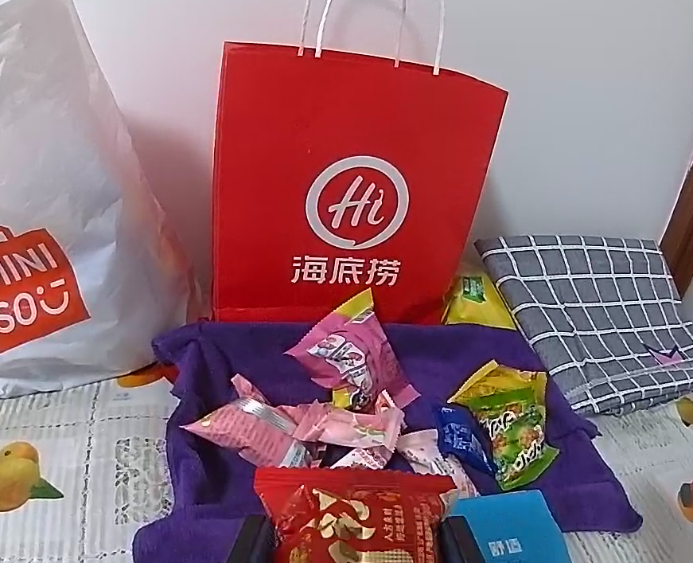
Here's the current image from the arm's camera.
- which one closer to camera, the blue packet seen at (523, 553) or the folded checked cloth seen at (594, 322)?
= blue packet
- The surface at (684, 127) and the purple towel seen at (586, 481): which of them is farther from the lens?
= surface at (684, 127)
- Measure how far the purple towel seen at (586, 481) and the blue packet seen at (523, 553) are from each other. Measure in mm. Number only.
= 136
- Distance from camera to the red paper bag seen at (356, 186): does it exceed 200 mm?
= Yes.
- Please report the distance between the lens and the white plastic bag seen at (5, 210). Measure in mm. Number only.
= 270
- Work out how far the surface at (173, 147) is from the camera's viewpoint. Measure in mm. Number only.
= 454
